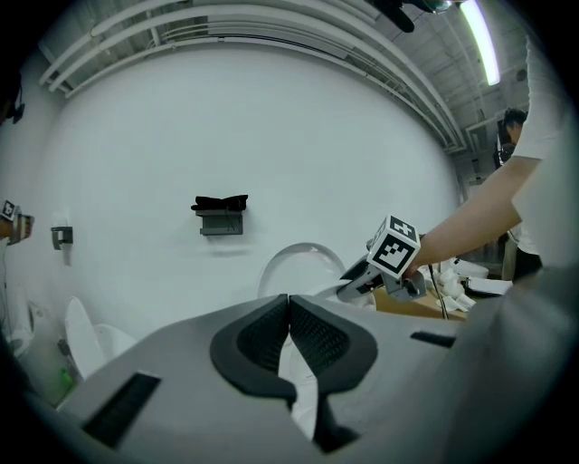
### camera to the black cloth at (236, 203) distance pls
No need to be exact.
roughly 463 millimetres

